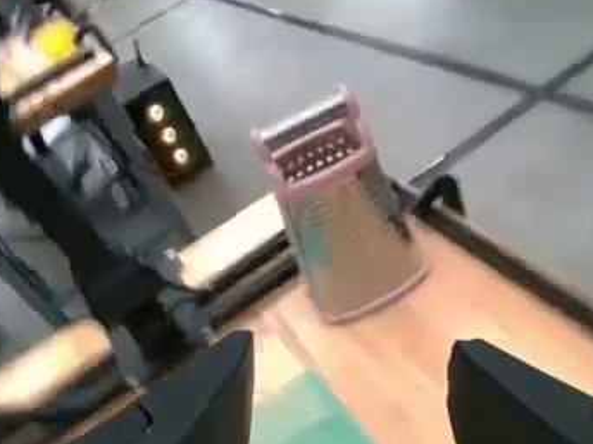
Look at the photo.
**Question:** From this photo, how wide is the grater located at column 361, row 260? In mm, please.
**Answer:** 120 millimeters

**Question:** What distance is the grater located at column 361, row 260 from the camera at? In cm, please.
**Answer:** 63.4 centimeters

